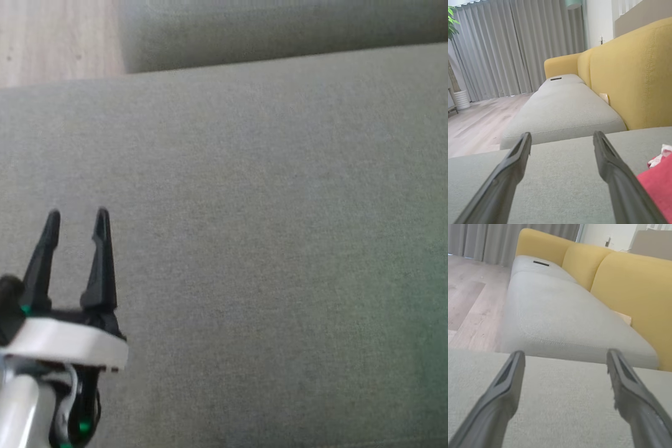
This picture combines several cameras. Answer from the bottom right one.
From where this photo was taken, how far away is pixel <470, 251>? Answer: 3.33 m
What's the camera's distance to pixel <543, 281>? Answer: 1.24 m
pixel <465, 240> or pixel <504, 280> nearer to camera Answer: pixel <504, 280>
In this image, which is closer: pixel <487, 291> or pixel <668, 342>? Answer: pixel <668, 342>
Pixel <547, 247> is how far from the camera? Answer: 2.71 m
